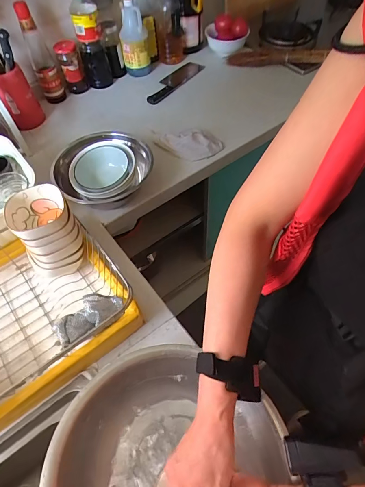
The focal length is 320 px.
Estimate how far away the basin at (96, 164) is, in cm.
73.9
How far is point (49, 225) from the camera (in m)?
0.530
